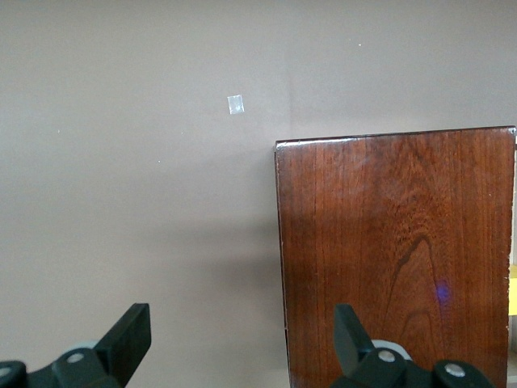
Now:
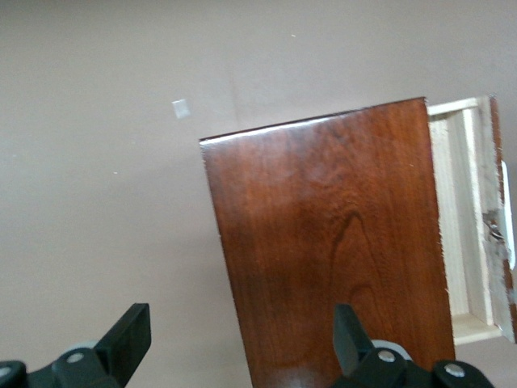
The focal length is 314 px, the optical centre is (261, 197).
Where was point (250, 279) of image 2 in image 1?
[307, 291]
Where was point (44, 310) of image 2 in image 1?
[65, 292]
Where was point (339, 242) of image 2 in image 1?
[404, 264]
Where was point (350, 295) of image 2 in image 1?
[406, 320]
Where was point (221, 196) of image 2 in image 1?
[290, 203]
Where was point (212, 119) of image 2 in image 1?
[266, 119]
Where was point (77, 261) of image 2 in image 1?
[107, 246]
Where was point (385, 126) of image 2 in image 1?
[469, 151]
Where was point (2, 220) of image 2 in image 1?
[36, 195]
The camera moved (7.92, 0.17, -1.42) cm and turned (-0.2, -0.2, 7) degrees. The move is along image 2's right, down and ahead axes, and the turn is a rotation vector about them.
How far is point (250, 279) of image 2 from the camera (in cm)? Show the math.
Same point in image 1: (307, 291)
Lens distortion: small
With the camera's turn undone = (307, 291) rotated by (0.2, 0.2, -7) degrees = (319, 283)
Parallax in x = 319 - 250 = 69 px
Pixels from centre = 319 - 261 = 58 px
Depth = (focal length × move right - pixels from centre × move ahead) / parallax = (314 × 7.92 - 58 × (-1.42)) / 69 = (2486.88 - (-82.36)) / 69 = 2569.24 / 69 = 37.2 cm
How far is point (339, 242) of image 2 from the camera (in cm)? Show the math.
Same point in image 1: (404, 264)
Lens distortion: small
With the camera's turn undone = (404, 264) rotated by (0.2, 0.2, -7) degrees = (412, 245)
Parallax in x = 412 - 339 = 73 px
Pixels from centre = 412 - 261 = 151 px
Depth = (focal length × move right - pixels from centre × move ahead) / parallax = (314 × 7.92 - 151 × (-1.42)) / 73 = (2486.88 - (-214.42)) / 73 = 2701.3 / 73 = 37.0 cm
